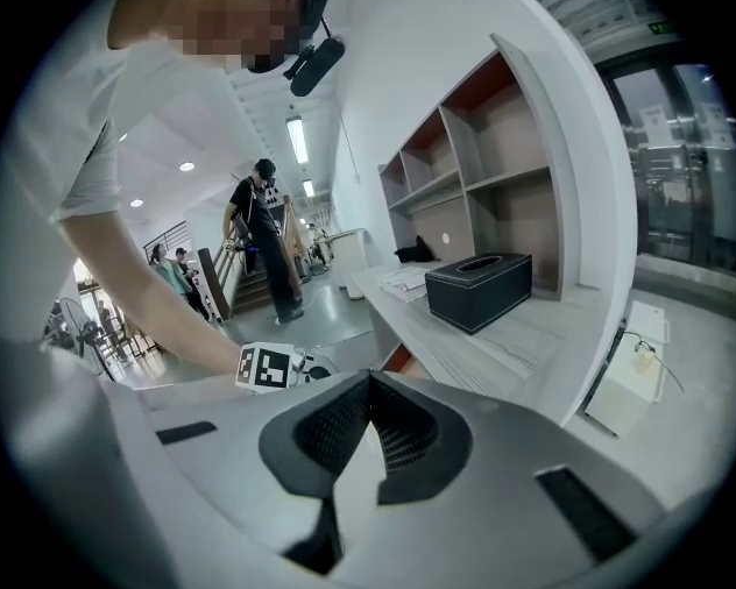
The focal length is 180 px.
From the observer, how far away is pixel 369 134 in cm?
113.4

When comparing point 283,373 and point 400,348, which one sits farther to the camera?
point 400,348

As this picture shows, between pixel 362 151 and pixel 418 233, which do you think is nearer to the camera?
pixel 418 233

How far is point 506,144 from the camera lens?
1.049 ft

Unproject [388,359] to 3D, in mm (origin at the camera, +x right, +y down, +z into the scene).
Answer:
(54, 173, 455)

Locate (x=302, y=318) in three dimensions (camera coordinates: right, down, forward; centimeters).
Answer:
(-80.3, 29.6, 207.2)

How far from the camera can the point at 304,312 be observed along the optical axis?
2253 millimetres

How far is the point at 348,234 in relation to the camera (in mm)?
1930

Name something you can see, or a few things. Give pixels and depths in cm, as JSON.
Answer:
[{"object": "black box", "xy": [480, 289], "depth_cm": 25.1}]

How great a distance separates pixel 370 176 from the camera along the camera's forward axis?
1.464 metres

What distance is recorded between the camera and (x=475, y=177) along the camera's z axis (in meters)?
0.409

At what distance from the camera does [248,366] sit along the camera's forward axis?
21.6 centimetres

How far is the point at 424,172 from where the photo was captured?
669 millimetres

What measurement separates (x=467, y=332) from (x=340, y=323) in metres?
1.499

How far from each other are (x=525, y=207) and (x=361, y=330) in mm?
1329

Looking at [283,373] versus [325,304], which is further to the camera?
[325,304]

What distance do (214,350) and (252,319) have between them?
2791mm

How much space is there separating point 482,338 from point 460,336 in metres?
0.038
